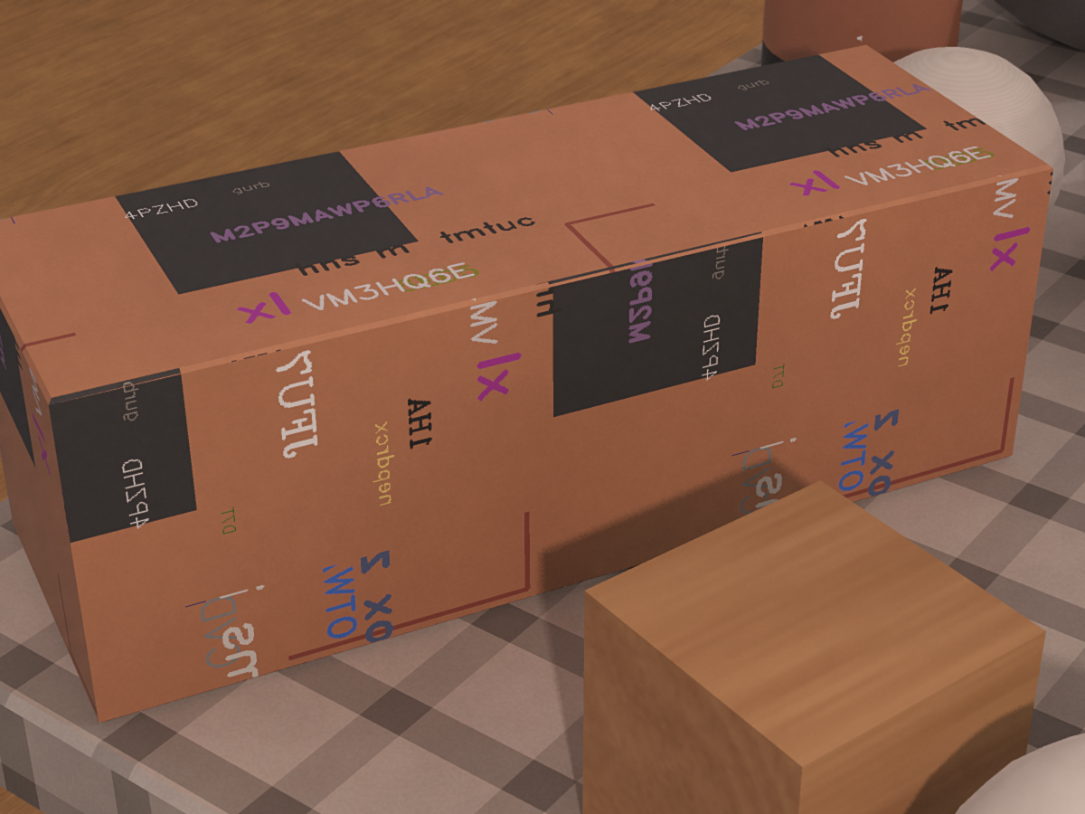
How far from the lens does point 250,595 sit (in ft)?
1.268

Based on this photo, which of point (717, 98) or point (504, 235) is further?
point (717, 98)

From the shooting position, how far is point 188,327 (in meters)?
0.368

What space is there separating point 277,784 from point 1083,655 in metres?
0.157

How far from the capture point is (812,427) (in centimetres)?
42.8

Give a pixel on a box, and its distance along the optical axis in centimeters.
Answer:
(498, 359), 38.4 centimeters

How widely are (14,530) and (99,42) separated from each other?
98.94 inches

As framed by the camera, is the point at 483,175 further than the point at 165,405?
Yes

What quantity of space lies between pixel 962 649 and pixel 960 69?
0.711 feet

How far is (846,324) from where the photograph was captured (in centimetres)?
41.8

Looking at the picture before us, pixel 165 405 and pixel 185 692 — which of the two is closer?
pixel 165 405

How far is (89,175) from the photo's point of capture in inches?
98.51

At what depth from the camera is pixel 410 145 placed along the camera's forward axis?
1.410ft

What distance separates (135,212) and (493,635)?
109 millimetres

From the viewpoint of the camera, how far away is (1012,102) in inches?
19.56

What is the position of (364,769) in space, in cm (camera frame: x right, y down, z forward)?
(-3.2, 6.6, 37.6)

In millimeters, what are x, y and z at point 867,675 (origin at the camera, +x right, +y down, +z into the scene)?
(50, 41, 318)

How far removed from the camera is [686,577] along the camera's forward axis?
0.339m
